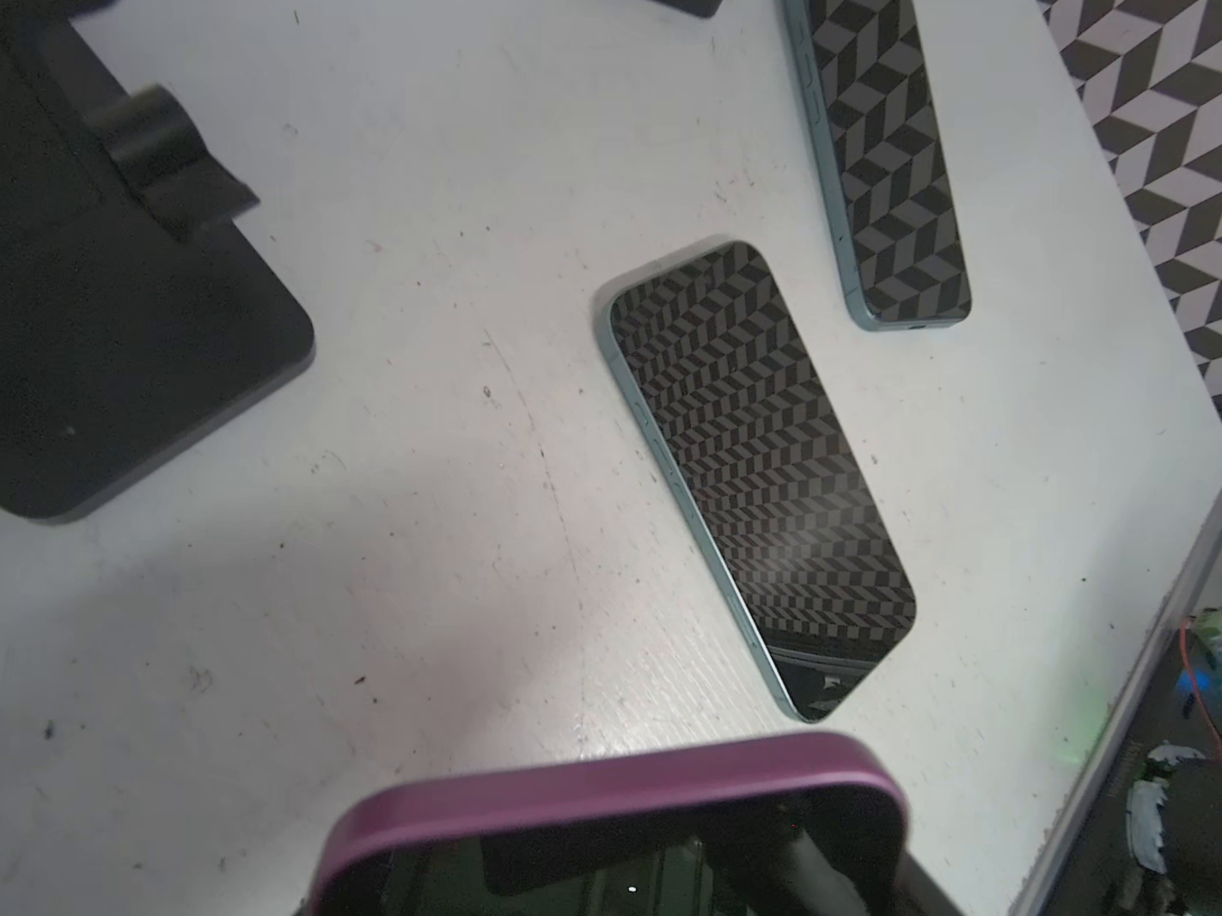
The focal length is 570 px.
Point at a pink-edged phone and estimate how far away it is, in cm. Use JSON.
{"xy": [774, 894], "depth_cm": 7.0}
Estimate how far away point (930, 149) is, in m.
0.250
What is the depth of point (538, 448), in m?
0.169
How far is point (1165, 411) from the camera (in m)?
0.336
